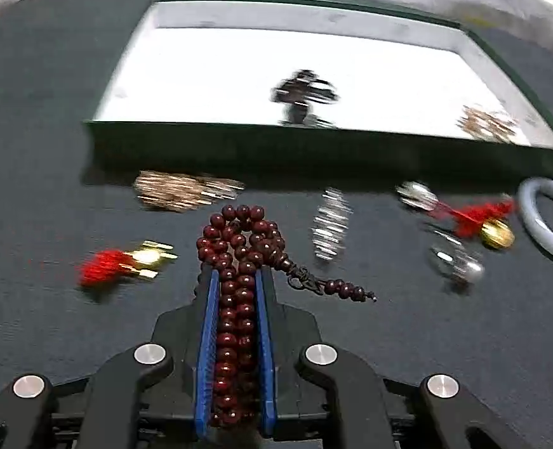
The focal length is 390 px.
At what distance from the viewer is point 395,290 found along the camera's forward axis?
177mm

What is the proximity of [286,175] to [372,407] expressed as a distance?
0.161m

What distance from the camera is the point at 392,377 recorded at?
150mm

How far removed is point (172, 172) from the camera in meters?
0.205

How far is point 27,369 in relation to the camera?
12.9cm

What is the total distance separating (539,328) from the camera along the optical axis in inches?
6.63

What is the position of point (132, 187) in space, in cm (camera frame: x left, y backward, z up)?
(7.7, -19.9, 1.9)

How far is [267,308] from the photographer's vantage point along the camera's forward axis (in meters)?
0.100

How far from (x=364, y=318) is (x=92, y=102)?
0.734ft

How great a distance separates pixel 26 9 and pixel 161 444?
57.3 centimetres

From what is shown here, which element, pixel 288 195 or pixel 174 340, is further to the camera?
pixel 288 195

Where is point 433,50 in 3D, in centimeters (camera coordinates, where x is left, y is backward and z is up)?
(-17.0, -36.0, 17.7)

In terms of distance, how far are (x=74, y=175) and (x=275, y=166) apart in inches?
4.47

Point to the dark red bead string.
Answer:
[237,313]

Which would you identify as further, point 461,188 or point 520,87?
point 520,87

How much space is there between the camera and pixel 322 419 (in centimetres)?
7.0

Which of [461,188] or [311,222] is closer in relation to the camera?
[311,222]

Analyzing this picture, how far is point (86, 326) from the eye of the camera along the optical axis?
5.78 inches
